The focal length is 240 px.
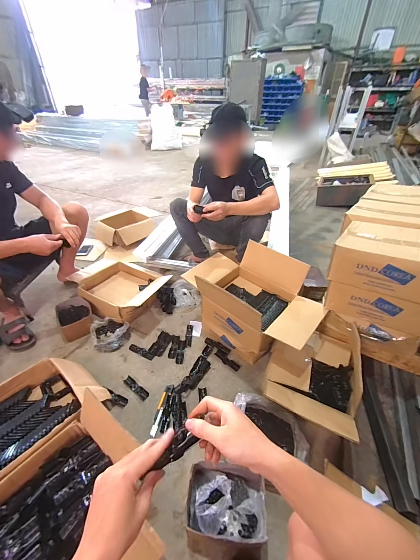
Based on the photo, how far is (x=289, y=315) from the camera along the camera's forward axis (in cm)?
94.1

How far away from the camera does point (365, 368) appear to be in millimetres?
1003

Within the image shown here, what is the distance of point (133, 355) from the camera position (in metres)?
1.071

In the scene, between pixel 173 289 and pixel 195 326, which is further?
pixel 173 289

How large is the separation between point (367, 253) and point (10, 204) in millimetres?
1510

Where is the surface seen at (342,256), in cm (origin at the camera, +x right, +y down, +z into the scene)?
(43.7, -7.7, 80.5)

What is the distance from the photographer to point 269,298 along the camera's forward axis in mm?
1052

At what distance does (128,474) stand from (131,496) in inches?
1.04

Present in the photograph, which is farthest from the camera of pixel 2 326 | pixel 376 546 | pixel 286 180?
pixel 286 180

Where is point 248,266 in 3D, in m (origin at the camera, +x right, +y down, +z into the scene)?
(0.182, -0.064, 1.136)

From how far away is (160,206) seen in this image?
249.0cm

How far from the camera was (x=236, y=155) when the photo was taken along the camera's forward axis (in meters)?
1.233

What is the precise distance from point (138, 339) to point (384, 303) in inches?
39.46

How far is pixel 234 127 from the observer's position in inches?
44.98

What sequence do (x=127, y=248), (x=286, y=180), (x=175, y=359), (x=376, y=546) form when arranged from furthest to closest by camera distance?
1. (x=286, y=180)
2. (x=127, y=248)
3. (x=175, y=359)
4. (x=376, y=546)

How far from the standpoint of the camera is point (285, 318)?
0.936 m

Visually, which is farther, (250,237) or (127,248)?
(127,248)

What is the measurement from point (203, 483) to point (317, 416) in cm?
38.5

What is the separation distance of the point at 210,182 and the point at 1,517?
1.479 m

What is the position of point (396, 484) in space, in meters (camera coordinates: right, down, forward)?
(0.544, 0.595, 0.706)

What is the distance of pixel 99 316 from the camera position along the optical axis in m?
1.204

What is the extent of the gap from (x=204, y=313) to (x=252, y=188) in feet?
2.314

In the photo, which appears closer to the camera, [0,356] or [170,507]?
[170,507]
